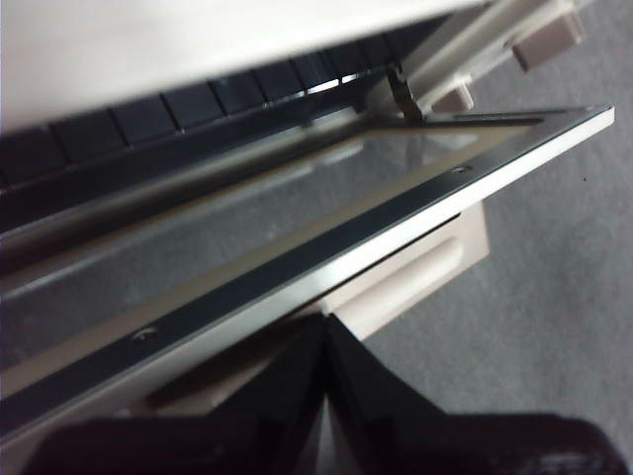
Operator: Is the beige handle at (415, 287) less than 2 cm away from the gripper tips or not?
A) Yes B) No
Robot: B
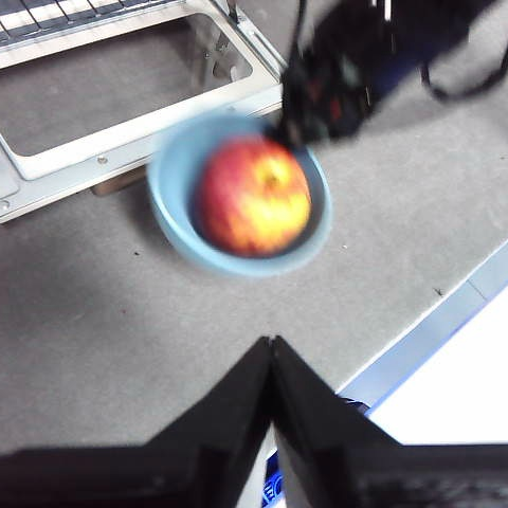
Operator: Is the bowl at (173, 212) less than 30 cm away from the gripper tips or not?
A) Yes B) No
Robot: A
